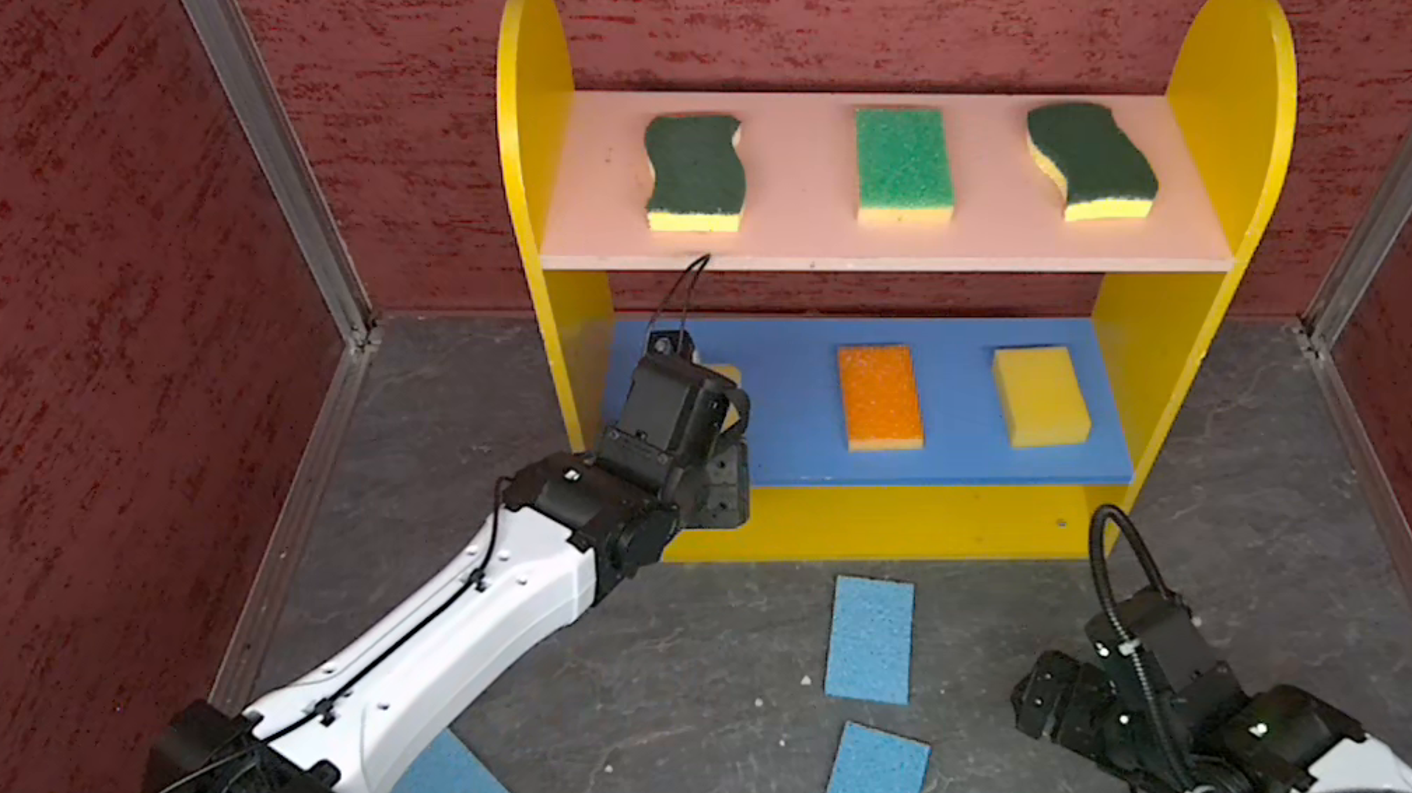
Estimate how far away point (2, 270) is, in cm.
72.0
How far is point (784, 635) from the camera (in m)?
0.977
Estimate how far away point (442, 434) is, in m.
1.135
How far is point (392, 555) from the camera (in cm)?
103.2
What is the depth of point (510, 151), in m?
0.652
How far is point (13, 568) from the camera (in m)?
0.733
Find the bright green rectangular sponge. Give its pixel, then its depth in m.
(904, 176), 0.732 m
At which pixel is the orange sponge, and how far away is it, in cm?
(880, 389), 95.9 cm
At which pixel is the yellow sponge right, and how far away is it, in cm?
(1046, 403), 94.1 cm
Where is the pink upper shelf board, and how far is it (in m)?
(799, 153), 0.777 m
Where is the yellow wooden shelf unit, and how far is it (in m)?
(532, 52), 0.652 m
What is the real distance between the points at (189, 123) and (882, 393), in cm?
69.3
